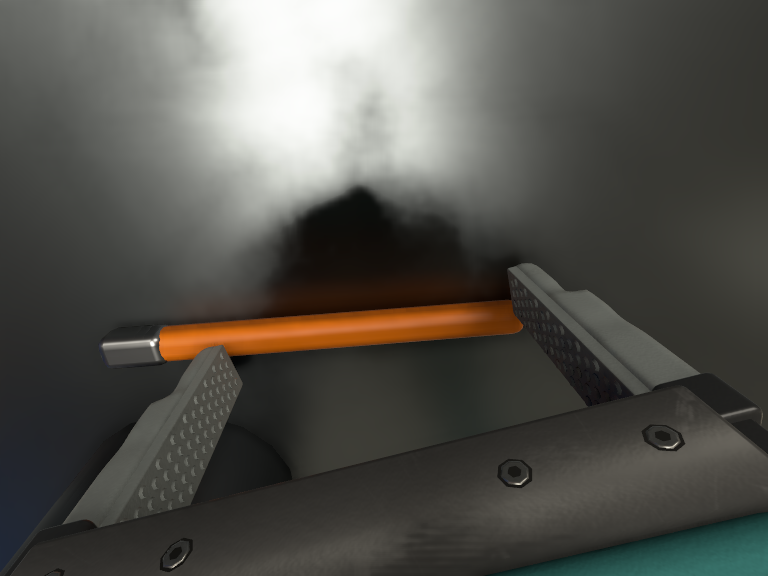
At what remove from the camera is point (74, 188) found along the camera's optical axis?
5.40 inches

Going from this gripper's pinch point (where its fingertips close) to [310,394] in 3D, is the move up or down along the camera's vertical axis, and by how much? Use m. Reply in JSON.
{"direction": "down", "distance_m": 0.033}

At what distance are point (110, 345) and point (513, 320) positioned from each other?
0.507ft

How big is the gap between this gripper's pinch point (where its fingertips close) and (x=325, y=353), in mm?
30

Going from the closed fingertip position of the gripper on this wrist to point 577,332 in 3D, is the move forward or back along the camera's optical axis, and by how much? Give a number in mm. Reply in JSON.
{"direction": "back", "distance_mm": 52}

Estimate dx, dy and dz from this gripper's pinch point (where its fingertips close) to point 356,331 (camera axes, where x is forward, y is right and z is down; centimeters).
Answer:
(0.0, -0.5, 0.1)

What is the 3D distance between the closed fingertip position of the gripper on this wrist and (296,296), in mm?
33

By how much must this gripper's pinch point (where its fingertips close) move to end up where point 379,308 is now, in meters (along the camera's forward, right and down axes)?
(0.011, 0.004, -0.007)

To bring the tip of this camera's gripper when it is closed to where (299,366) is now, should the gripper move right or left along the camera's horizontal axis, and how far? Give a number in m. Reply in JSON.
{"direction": "left", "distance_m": 0.031}

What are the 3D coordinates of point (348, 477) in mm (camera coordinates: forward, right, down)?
(62, -6, 30)

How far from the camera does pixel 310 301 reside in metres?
0.160

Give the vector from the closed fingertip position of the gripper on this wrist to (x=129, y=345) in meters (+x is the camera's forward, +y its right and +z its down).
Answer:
(-0.004, -0.090, 0.006)

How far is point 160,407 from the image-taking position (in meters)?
0.119

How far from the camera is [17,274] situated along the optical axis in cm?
14.8

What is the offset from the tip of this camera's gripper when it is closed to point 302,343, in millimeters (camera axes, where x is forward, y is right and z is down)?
(1, -26, 6)

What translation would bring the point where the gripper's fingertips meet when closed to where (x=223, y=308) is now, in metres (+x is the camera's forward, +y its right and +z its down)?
(0.007, -0.059, -0.007)

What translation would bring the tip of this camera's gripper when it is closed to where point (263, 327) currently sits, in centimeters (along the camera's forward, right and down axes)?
(0.0, -4.1, 0.0)

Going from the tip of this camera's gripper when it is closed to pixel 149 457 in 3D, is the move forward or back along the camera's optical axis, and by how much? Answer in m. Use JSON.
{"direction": "back", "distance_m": 0.052}
